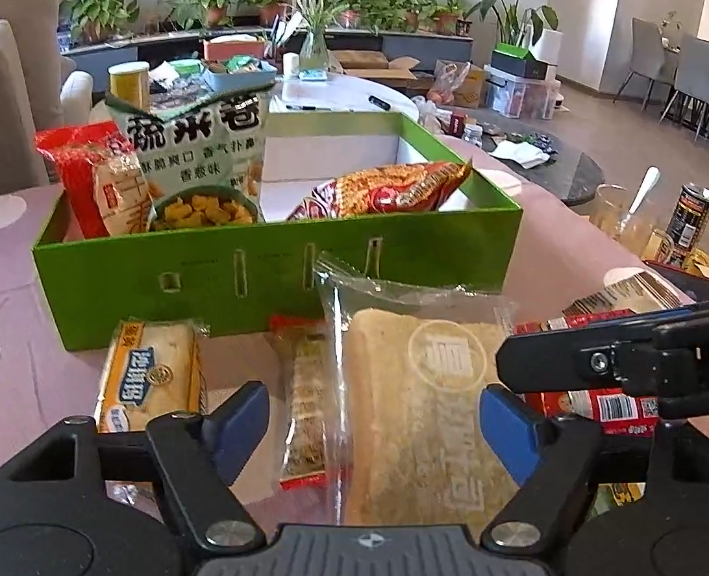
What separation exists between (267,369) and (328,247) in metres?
0.071

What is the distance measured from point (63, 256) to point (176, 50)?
225.5cm

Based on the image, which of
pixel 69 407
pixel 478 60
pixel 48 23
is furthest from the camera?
pixel 478 60

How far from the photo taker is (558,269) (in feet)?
1.161

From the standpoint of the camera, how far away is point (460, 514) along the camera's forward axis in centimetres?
15.6

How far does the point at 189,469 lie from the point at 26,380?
0.211 meters

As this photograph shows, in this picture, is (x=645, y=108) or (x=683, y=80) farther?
(x=645, y=108)

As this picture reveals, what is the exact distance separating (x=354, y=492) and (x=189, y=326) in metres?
0.115

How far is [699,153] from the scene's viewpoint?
308.4 cm

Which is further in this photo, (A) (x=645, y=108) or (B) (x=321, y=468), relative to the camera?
(A) (x=645, y=108)

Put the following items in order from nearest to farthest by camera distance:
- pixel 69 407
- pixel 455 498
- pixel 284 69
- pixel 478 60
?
pixel 455 498 < pixel 69 407 < pixel 284 69 < pixel 478 60

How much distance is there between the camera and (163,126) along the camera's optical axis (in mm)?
216

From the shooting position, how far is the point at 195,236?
229 millimetres

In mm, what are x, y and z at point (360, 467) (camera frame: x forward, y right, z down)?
(165, 2, 64)

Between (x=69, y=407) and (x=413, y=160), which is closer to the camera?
(x=69, y=407)

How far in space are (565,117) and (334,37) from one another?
1718mm

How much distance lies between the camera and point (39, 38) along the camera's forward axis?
0.458m

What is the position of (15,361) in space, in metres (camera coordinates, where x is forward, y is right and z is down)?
(0.230, -0.196, 0.043)

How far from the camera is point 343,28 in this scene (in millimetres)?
2381

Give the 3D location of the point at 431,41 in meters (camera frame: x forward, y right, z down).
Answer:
(2.564, 0.441, -1.436)

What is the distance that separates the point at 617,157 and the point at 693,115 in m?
2.271

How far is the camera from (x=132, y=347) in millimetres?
206

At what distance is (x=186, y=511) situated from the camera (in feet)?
0.212
